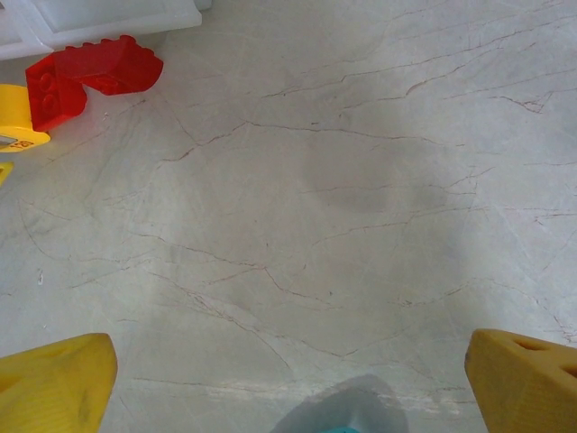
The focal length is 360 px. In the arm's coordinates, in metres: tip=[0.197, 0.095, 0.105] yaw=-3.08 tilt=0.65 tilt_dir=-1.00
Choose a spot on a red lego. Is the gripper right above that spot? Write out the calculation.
Red lego: pixel (117, 67)
Going straight down, the gripper lands at: (354, 302)
Gap right in the picture ~ -0.133 m
Gap up in the picture ~ 0.139 m
Picture right, in the arm's axes = (cos(yaw), sin(yaw)) = (cos(-3.08), sin(-3.08)) = (-0.998, -0.062)
Picture up, in the arm's axes = (-sin(yaw), cos(yaw)) = (0.062, -0.998)
Move = gap right * picture right + gap up * picture up = -0.133 * (-0.998, -0.062) + 0.139 * (0.062, -0.998) = (0.141, -0.130) m
Target = tip + move = (0.197, 0.095) + (0.141, -0.130) = (0.338, -0.035) m
Distance to move = sqrt(0.141**2 + (-0.130)**2) = 0.192 m
Lined up (within 0.02 m)? 0.192 >= 0.02, so no
